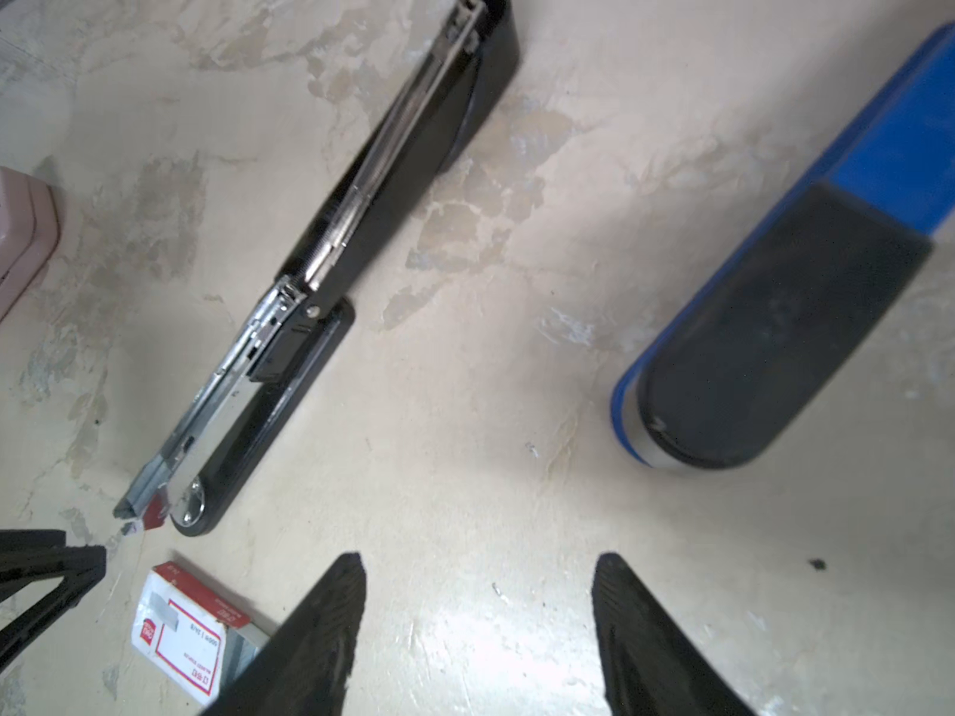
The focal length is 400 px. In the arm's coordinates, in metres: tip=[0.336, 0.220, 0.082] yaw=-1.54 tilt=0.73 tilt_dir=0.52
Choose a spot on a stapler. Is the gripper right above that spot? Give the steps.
Stapler: pixel (188, 483)
Going straight down, the gripper lands at: (541, 520)
Offset right in the image ≈ -0.178 m
Offset up in the image ≈ 0.008 m
Image right, in the arm's axes = (cos(yaw), sin(yaw)) = (cos(-1.54), sin(-1.54)) = (0.031, -1.000)
Image up, in the arm's axes = (-sin(yaw), cos(yaw)) = (1.000, 0.031)
Move = offset right × image right + offset up × image up = -0.178 × (0.031, -1.000) + 0.008 × (1.000, 0.031) = (0.002, 0.178) m
New position = tip + move = (0.336, 0.220) + (0.002, 0.178) = (0.338, 0.398) m
Distance to move = √(0.002² + 0.178²) = 0.178 m
Lined up (within 0.02 m)? 0.178 ≥ 0.02, so no
